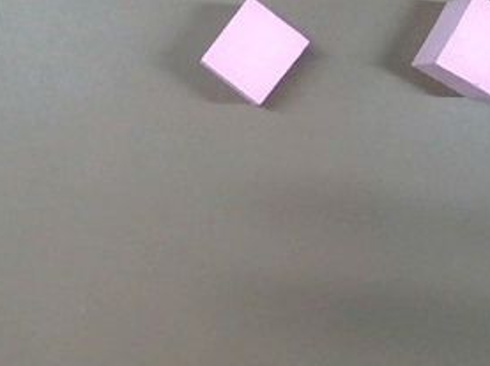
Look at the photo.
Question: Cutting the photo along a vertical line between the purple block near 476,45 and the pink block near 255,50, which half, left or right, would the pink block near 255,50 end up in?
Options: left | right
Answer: left

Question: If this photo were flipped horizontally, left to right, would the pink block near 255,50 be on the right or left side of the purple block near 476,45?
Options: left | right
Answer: right

